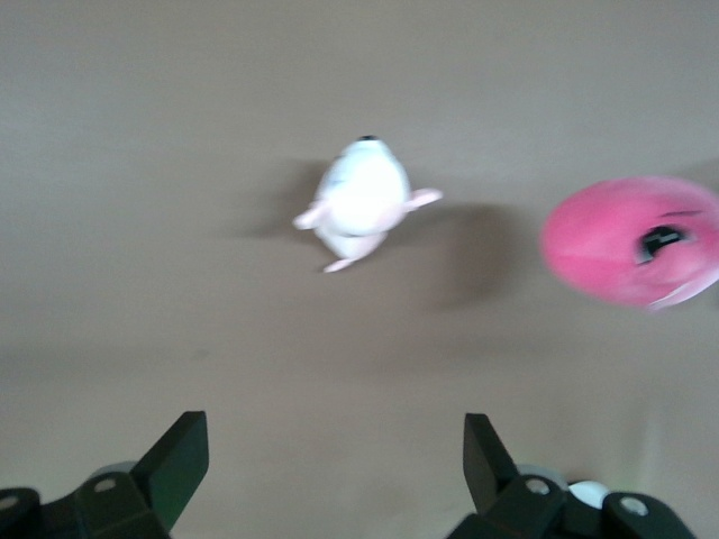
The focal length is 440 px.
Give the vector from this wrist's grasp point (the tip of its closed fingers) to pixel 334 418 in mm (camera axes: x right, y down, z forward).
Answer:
(-35, 163, 517)

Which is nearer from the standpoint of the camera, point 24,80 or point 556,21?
point 24,80

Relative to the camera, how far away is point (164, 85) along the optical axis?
1.854 ft

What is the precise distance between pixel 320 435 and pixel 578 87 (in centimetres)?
68.7

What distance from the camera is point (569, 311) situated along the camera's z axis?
2.441ft

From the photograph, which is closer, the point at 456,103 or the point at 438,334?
the point at 456,103

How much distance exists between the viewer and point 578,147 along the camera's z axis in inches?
27.71

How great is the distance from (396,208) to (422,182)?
0.181 meters

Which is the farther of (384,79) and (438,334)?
(438,334)

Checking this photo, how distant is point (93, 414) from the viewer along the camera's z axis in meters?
0.605

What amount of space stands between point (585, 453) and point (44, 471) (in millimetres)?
877

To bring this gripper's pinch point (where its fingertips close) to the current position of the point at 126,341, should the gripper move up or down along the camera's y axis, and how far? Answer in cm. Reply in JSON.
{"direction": "down", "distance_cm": 3.2}

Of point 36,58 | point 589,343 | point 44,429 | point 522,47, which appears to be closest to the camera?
point 36,58

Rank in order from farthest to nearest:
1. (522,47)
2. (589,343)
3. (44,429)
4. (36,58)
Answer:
(589,343), (522,47), (44,429), (36,58)

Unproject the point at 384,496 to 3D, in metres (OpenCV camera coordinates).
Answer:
(0.036, 0.370, 0.719)

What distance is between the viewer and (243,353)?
0.637m

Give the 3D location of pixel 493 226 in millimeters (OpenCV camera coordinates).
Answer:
(208, -77, 692)

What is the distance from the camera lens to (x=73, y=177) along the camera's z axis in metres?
0.558

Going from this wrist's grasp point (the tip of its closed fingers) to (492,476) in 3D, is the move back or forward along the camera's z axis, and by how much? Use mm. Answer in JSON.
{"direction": "back", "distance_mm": 49}

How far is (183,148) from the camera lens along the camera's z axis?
1.906 feet

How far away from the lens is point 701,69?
0.732m

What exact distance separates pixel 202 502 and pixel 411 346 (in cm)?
39.8

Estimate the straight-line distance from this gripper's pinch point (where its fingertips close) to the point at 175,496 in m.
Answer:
0.058

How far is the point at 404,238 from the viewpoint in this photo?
26.15 inches

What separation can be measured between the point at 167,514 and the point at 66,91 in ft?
1.993

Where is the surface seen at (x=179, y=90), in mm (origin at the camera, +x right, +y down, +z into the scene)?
(-242, -243, 569)

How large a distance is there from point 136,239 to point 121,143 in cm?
12.7
